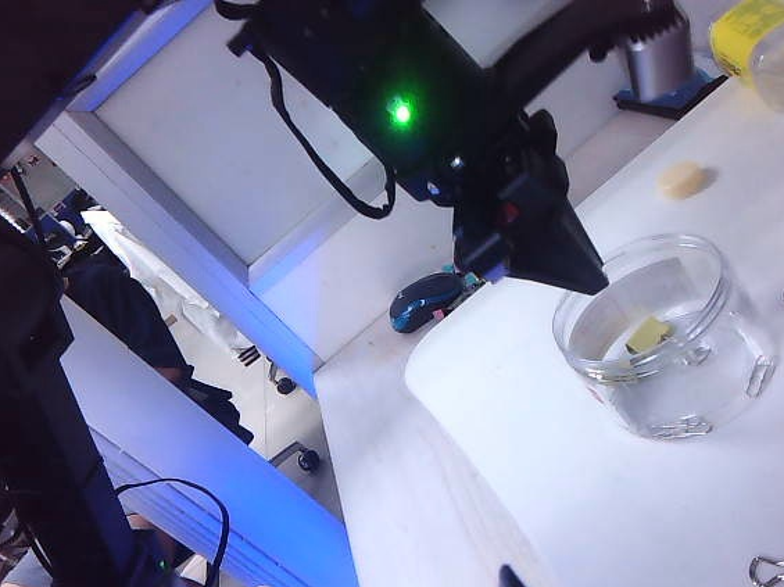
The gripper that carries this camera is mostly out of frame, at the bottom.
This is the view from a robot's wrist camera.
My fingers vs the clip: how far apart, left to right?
16.0 cm to the right
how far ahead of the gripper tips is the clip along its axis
11.3 cm
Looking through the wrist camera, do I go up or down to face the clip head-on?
Down
